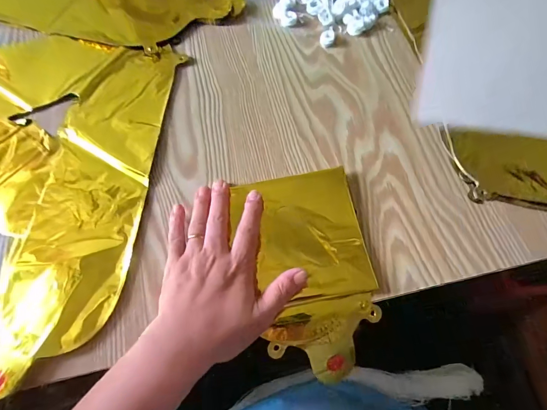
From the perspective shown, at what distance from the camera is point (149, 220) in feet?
1.062

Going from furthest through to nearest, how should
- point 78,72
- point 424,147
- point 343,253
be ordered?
point 78,72 → point 424,147 → point 343,253

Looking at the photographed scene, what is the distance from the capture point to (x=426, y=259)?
0.311 meters

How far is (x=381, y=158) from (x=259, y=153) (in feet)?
0.435

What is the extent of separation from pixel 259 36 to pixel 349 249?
11.83 inches

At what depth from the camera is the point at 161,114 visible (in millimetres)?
372

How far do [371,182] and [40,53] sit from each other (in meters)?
0.433

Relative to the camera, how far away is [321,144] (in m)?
0.362

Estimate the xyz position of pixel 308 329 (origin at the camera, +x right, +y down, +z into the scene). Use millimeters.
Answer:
(31, 111, 291)

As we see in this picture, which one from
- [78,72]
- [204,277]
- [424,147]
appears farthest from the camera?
[78,72]

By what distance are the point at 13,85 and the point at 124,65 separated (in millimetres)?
132

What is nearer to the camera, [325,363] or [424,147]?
[325,363]

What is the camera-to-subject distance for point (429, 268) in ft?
1.008

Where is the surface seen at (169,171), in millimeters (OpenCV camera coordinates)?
(-110, -35, 346)

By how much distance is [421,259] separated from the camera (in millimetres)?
310

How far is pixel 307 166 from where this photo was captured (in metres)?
0.350

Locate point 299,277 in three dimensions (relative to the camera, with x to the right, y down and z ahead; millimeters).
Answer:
(22, 62, 276)

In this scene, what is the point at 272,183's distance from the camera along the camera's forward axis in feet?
1.115

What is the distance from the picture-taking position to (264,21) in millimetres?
435

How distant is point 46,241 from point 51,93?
185 millimetres

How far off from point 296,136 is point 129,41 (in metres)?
0.246

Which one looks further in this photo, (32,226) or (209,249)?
(32,226)
